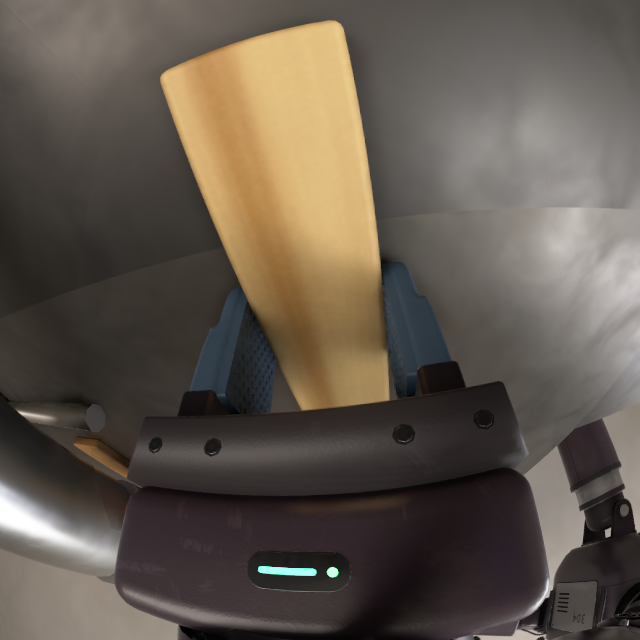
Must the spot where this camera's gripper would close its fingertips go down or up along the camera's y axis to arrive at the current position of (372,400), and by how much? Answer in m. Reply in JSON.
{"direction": "down", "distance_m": 0.048}

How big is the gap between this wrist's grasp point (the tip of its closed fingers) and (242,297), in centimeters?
3.5

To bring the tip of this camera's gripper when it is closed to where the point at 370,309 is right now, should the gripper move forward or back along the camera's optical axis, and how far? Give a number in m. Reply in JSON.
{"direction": "back", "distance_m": 0.017}

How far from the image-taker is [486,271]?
4.57 inches

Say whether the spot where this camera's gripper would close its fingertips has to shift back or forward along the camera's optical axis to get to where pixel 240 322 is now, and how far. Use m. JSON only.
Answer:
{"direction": "back", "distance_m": 0.025}

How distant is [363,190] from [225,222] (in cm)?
4.2

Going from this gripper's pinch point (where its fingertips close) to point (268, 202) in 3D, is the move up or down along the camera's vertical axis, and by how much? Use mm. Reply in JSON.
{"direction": "up", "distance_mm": 29}

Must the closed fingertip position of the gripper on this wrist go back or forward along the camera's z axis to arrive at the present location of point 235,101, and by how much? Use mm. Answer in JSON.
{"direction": "back", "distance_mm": 68}

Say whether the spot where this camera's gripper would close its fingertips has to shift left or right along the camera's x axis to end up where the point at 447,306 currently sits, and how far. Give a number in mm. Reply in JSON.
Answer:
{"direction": "right", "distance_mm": 56}

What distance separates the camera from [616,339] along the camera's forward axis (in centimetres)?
15.0

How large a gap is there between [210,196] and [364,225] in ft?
0.154

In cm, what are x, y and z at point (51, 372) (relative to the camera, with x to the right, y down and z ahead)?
(-21.2, 4.1, 17.6)

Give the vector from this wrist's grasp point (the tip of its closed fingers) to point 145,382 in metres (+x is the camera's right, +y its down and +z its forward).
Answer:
(-0.114, 0.045, 0.044)

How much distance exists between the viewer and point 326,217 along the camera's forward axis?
0.289 ft

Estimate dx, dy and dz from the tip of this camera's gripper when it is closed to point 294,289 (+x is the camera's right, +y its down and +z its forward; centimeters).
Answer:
(-1.0, -0.6, -2.4)

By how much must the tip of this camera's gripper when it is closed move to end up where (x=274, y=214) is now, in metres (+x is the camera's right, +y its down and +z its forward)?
(-0.015, -0.027, -0.044)

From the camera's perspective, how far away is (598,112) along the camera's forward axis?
0.061m

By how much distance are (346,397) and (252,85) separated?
0.465 ft

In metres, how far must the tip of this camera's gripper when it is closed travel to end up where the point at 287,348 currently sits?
0.022

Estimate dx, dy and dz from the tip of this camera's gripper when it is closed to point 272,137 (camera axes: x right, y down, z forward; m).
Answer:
(-0.014, -0.043, -0.060)
